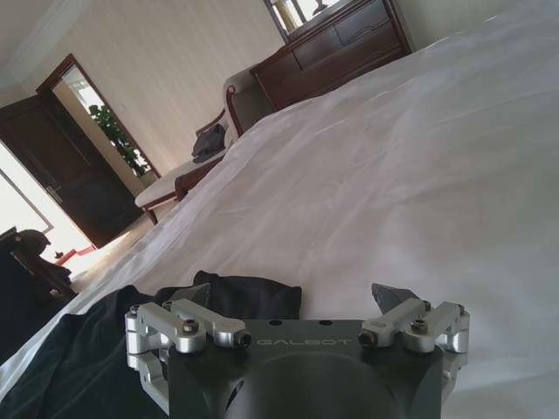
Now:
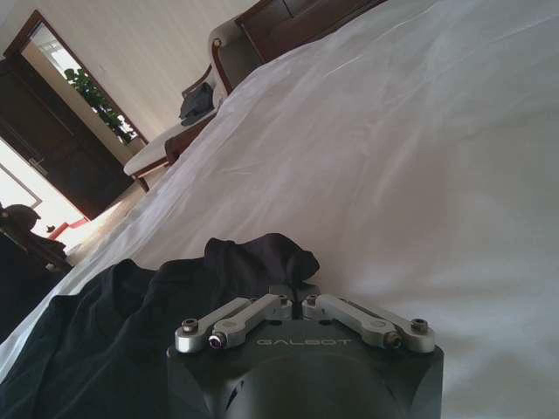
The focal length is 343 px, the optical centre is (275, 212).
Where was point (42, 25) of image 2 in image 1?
[74, 66]
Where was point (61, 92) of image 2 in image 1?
[84, 126]
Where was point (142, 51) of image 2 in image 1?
[162, 92]
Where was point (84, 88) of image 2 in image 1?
[105, 123]
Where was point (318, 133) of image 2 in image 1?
[300, 186]
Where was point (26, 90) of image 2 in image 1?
[52, 123]
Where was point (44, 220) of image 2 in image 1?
[53, 246]
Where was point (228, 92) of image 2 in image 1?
[238, 135]
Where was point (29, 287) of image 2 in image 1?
[31, 312]
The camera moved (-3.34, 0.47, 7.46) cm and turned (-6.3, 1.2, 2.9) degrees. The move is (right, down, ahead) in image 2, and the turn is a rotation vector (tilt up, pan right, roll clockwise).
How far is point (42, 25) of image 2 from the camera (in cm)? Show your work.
In image 1: (74, 66)
Lens distortion: small
With the camera's turn undone = (74, 66) rotated by (6.3, -1.2, -2.9) degrees = (44, 28)
Shift in y = 28 − 25 = 3 px, too small to triangulate
Depth by eye ≈ 376.9 cm
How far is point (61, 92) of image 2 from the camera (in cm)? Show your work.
In image 1: (84, 126)
Lens distortion: small
With the camera's turn undone = (84, 126) rotated by (6.3, -1.2, -2.9) degrees = (63, 94)
Shift in x = 63 − 61 = 2 px, too small to triangulate
Depth by eye ≈ 443.6 cm
